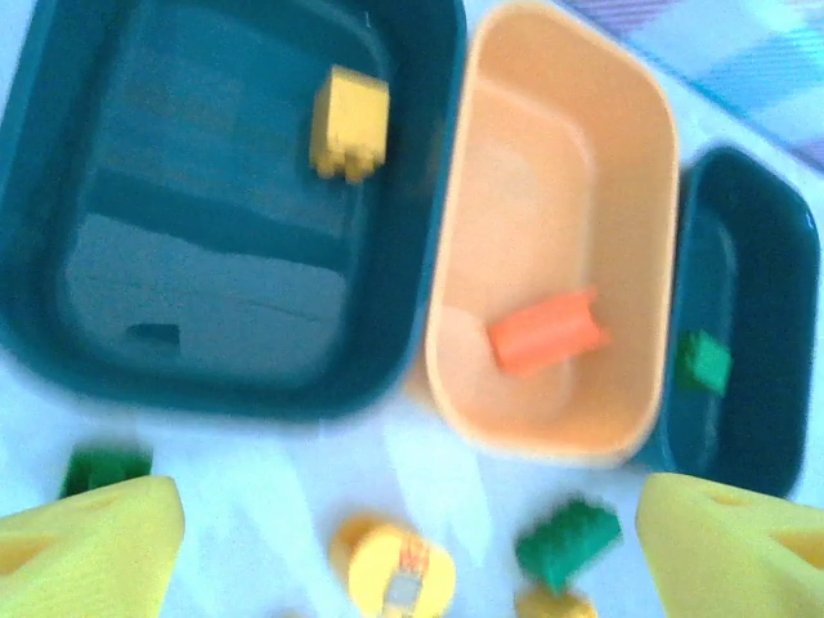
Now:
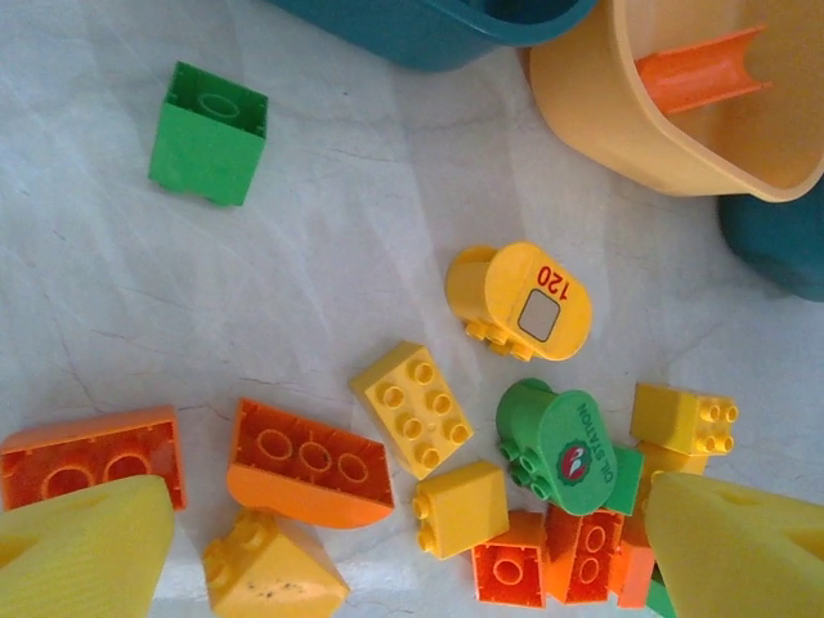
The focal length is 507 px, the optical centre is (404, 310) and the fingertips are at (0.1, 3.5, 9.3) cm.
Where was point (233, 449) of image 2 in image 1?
out of view
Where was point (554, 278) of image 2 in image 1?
[414, 558]
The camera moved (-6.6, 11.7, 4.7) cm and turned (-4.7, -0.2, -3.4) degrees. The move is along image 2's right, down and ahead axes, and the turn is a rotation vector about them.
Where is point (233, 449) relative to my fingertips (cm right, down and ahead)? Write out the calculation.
Same point in image 1: out of view, so can't triangulate
Estimated depth ≈ 16.5 cm
Right of the camera = (x − centre x) × depth ÷ focal length = (233 − 404) × 16.5 ÷ 507 = -5.6 cm
Down from the camera = (y − centre y) × depth ÷ focal length = (449 − 310) × 16.5 ÷ 507 = 4.5 cm
Offset = (right, down, depth) − fingertips = (-5.6, 4.5, 16.5) − (0.1, 3.5, 9.3) = (-5.7, 1.0, 7.2) cm
Between the fingers? no
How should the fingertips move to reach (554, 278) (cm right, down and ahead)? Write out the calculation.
Same point in image 1: (414, 558)
Lens distortion: small
Corrected for the turn = (414, 558) rotated by (4.7, 0.2, 3.4) degrees = (402, 509)
Disparity in y = 509 − 278 = 231 px
Pixels from centre = 509 − 310 = 199 px
Depth = (focal length × move down − pixels from centre × move ahead) ÷ disparity = (507 × 11.7 − 199 × 4.7) ÷ 231 = (5931.9 − 935.3) ÷ 231 = 4996.6 ÷ 231 = 21.6 cm
Right of the camera = (x − centre x) × depth ÷ focal length = (554 − 404) × 21.6 ÷ 507 = 6.4 cm
Down from the camera = (y − centre y) × depth ÷ focal length = (278 − 310) × 21.6 ÷ 507 = -1.4 cm
Offset = (right, down, depth) − fingertips = (6.4, -1.4, 21.6) − (0.1, 3.5, 9.3) = (6.3, -4.9, 12.3) cm
Between the fingers? no
